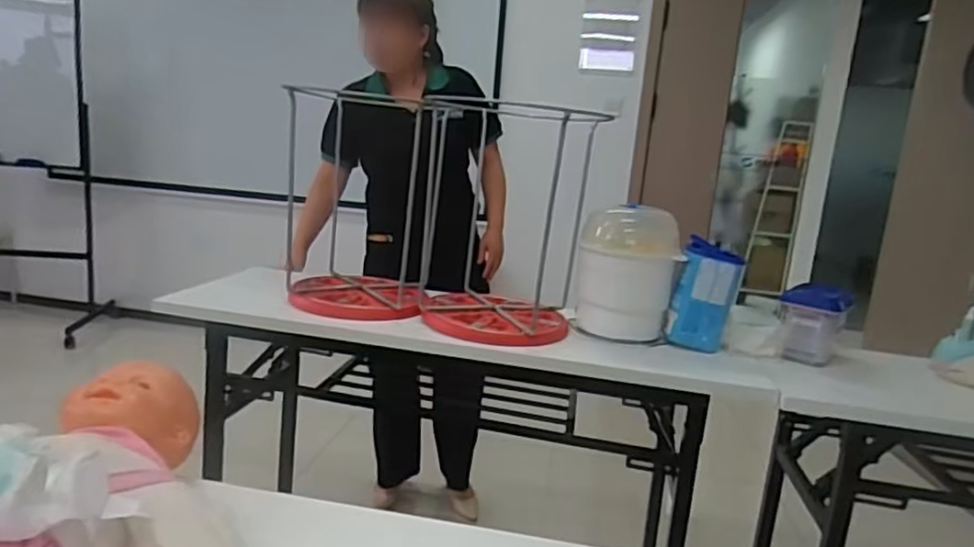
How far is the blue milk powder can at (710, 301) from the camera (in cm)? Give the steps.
Opposite edges: (718, 244), (689, 349)
True size ≈ 23.5 cm
Size in the image = √((718 - 689)² + (349 - 244)²) = 109 px
Focal length ≈ 650 px
Depth = focal length · true size / size in the image = 650 · 23.5 / 109 = 140.1 cm
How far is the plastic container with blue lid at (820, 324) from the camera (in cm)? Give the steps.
Opposite edges: (816, 283), (816, 366)
True size ≈ 18.3 cm
Size in the image = 366 - 283 = 83 px
Depth = focal length · true size / size in the image = 650 · 18.3 / 83 = 143.3 cm
